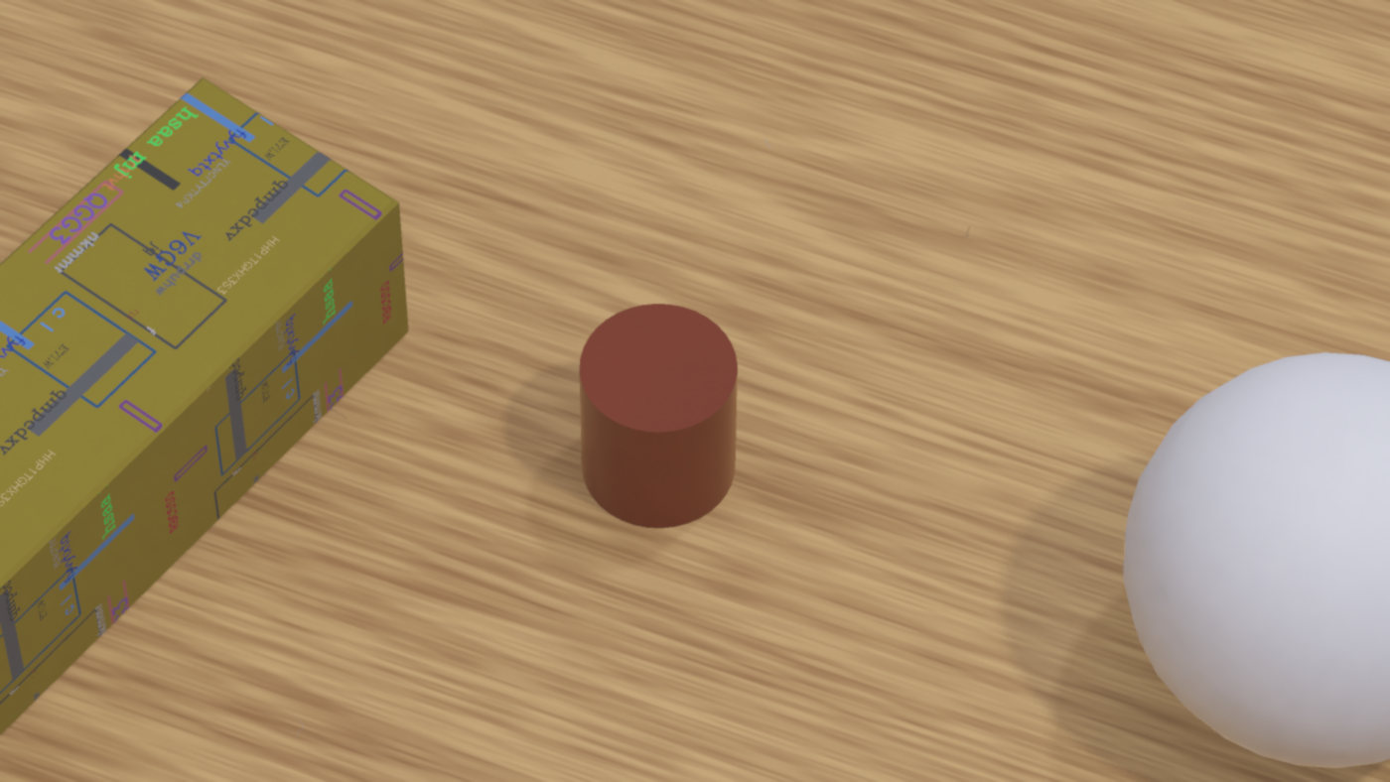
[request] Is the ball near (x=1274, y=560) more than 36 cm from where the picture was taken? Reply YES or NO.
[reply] YES
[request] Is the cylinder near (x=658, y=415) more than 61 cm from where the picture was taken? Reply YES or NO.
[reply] YES
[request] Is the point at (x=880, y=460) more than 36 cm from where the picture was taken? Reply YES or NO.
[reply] YES
